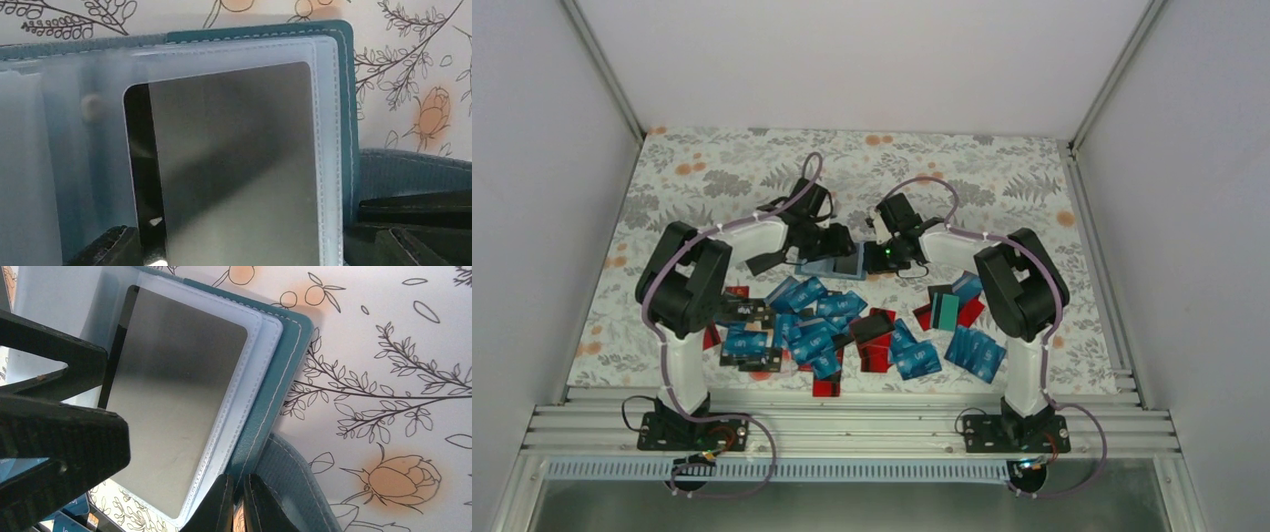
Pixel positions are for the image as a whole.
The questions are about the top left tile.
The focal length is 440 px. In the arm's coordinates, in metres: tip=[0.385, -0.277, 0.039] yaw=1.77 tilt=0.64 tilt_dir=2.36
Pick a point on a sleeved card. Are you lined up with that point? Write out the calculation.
Sleeved card: at (241, 174)
Spot straight below the gripper: (221, 222)
Offset right in the image: about 0.006 m
Offset up in the image: about 0.011 m
Image right, in the arm's axes = (cos(yaw), sin(yaw)) = (cos(1.77), sin(1.77)) = (-0.198, 0.980)
Image up, in the arm's axes = (-sin(yaw), cos(yaw)) = (-0.980, -0.198)
Move = offset right * image right + offset up * image up = 0.006 * (-0.198, 0.980) + 0.011 * (-0.980, -0.198) = (-0.012, 0.004) m
Goal = tip + move = (0.385, -0.277) + (-0.012, 0.004) = (0.373, -0.273) m
Length of the move = sqrt((-0.012)^2 + 0.004^2) = 0.013 m
Lined up (within 0.02 m)? 0.013 < 0.02, so yes
